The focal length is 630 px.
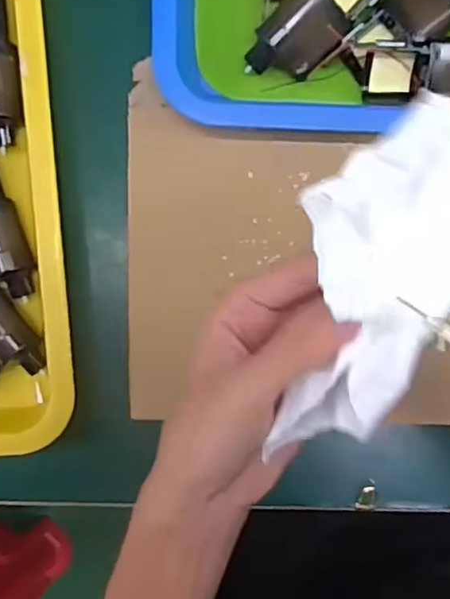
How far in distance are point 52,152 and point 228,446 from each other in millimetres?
216

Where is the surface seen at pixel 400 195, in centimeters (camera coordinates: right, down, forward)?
(6.3, -3.7, 22.4)

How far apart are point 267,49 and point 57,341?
208 mm

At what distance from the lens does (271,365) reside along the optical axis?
0.789 ft

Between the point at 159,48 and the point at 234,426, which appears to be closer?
the point at 234,426

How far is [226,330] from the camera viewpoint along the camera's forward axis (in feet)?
0.89

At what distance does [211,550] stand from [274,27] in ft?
0.94

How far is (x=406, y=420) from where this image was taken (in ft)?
1.32

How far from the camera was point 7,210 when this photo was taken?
1.304ft

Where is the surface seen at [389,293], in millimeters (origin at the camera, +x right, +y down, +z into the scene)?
(59, -2, 220)

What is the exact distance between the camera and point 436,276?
22.1cm

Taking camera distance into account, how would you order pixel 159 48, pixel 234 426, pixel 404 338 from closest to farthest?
pixel 404 338, pixel 234 426, pixel 159 48

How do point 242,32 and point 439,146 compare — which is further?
point 242,32

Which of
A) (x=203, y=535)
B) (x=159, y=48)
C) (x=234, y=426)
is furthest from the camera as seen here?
(x=159, y=48)

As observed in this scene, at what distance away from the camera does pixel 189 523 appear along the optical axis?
10.88 inches

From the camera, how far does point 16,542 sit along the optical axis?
0.99m

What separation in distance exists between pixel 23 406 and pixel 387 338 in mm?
265

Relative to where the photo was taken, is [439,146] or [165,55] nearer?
[439,146]

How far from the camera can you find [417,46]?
0.36 m

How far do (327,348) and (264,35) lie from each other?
0.708 feet

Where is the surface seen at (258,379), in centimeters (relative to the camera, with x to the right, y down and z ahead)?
(1.3, 3.1, 24.1)

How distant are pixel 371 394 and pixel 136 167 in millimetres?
241

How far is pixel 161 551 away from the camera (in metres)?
0.29
